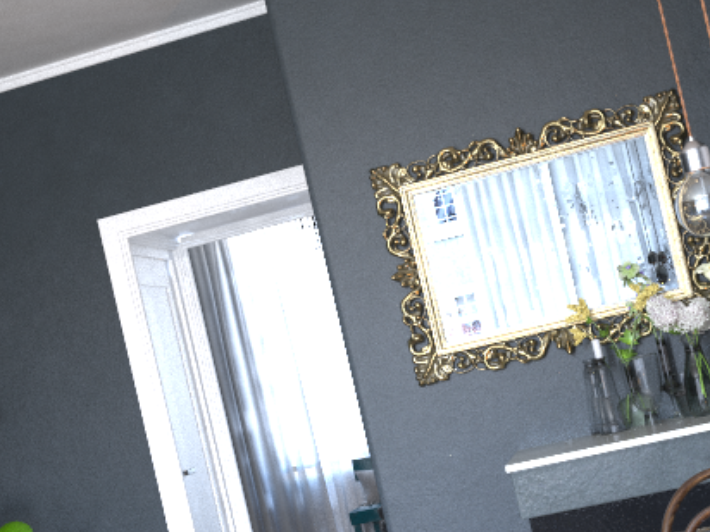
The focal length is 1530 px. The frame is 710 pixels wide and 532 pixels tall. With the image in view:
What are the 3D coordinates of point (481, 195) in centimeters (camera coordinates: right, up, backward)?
(43, 24, -528)

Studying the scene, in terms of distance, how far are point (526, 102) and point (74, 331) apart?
246 centimetres

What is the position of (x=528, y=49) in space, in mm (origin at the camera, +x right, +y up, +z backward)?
(577, 725, -5299)

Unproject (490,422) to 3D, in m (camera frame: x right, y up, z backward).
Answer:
(0.46, -0.54, -5.27)

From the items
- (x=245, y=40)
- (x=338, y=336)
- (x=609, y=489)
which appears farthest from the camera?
(x=338, y=336)

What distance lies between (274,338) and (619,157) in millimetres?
6248

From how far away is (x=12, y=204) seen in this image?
6.79 metres

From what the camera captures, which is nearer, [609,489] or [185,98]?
[609,489]

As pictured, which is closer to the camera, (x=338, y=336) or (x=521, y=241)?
(x=521, y=241)

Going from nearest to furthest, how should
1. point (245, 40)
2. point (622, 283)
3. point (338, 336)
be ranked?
point (622, 283), point (245, 40), point (338, 336)

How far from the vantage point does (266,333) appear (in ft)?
37.0

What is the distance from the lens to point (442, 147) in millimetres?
5332

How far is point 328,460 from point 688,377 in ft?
21.3

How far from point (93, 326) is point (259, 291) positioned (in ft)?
14.9

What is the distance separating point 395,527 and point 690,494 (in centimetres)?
114

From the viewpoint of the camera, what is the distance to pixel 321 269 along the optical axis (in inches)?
441

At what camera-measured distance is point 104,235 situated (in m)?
6.68

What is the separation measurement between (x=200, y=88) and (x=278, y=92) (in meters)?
0.34

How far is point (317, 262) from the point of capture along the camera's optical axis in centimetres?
1120

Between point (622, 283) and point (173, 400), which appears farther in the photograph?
point (173, 400)

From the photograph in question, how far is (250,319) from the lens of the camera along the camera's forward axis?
37.0 feet

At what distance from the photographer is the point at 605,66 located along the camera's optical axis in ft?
17.2

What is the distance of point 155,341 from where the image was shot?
7.03 metres
